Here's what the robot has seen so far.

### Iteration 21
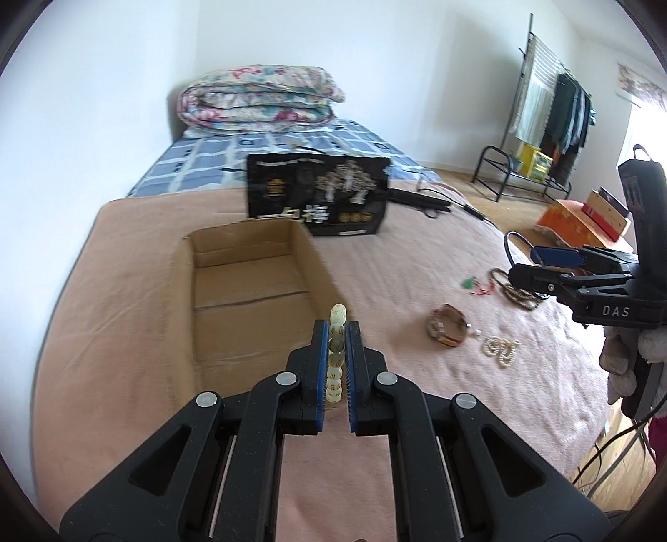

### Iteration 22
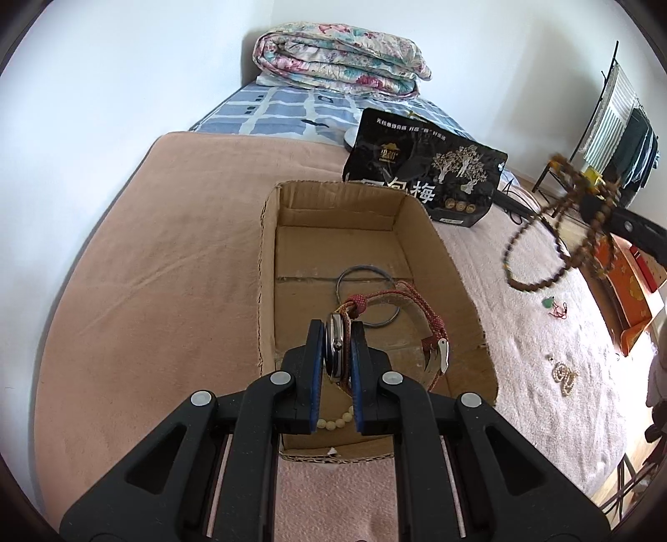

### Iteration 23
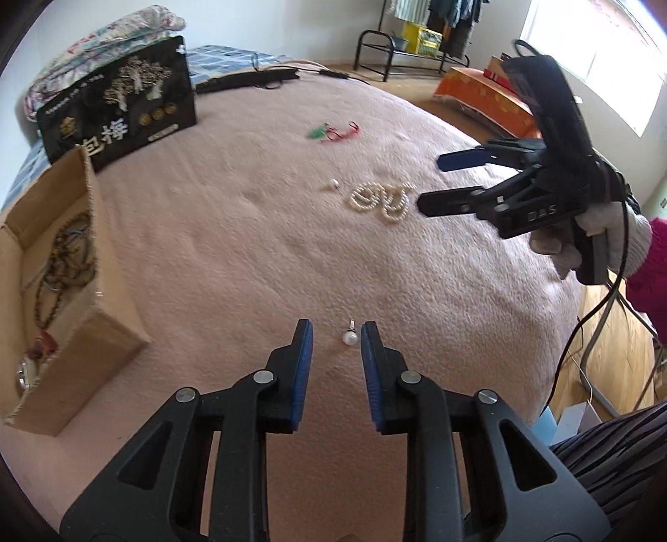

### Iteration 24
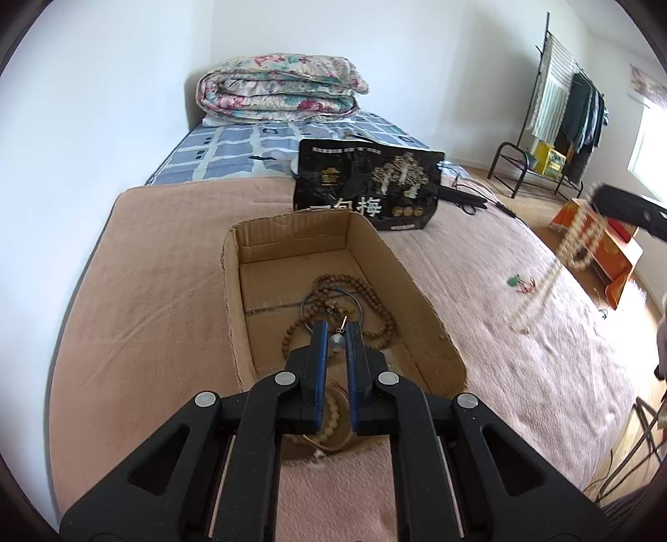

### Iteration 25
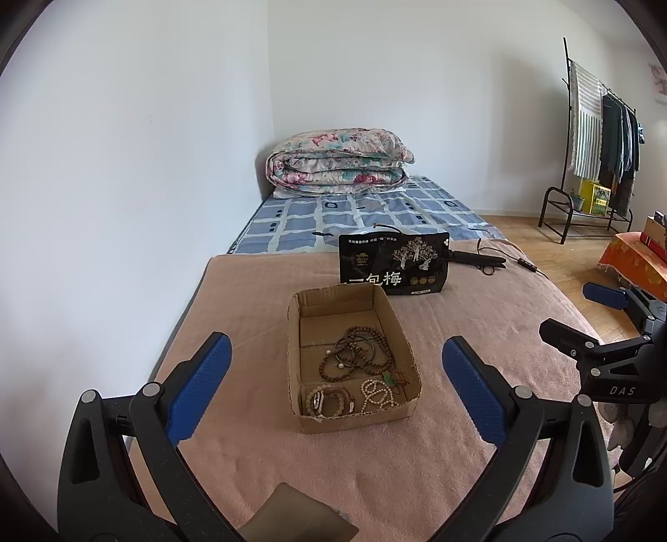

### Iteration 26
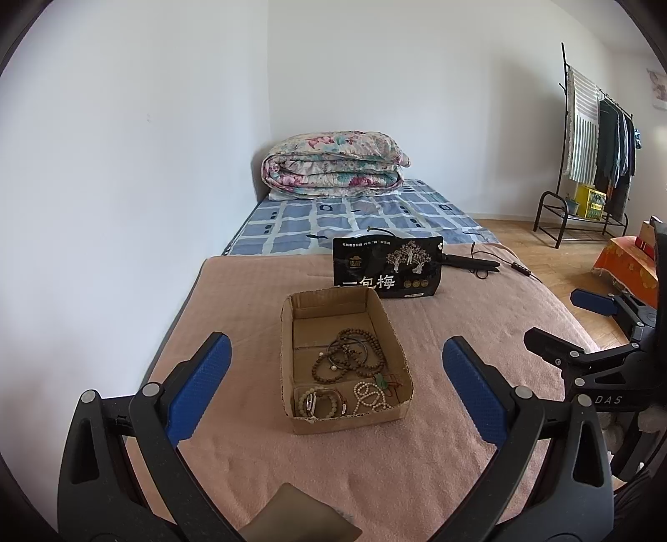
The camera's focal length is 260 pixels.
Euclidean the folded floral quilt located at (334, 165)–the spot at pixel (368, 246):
83.3 centimeters
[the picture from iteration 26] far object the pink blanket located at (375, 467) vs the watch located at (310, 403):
the watch
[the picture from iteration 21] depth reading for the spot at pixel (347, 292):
35.3 centimeters
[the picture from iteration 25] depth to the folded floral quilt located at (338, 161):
120.0 centimeters
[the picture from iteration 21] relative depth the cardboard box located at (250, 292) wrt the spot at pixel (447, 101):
-124.7 centimeters
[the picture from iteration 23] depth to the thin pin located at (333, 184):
23.9 centimeters
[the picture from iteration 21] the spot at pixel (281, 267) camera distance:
36.5 centimeters
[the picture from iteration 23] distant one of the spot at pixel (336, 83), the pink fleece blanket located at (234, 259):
the spot at pixel (336, 83)
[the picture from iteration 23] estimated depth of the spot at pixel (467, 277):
19.9 centimeters
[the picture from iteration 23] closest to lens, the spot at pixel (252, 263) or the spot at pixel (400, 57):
the spot at pixel (252, 263)
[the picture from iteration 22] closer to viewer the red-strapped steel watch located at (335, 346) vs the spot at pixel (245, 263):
the red-strapped steel watch located at (335, 346)
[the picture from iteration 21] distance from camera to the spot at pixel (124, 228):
38.2 centimeters
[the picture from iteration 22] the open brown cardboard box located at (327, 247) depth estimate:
29.5 centimeters
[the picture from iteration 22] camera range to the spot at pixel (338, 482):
14.7 centimeters
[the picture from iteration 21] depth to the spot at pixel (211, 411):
5.6 centimeters
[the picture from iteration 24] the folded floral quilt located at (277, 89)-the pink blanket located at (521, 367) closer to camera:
the pink blanket
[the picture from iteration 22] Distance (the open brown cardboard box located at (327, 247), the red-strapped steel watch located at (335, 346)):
19.9 centimeters
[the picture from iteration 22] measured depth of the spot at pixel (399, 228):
32.3 centimeters
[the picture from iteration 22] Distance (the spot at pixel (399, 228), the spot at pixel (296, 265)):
14.2 centimeters
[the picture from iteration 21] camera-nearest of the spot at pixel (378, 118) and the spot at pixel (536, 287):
the spot at pixel (536, 287)
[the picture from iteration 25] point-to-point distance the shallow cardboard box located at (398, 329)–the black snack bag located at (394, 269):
17.0 centimeters
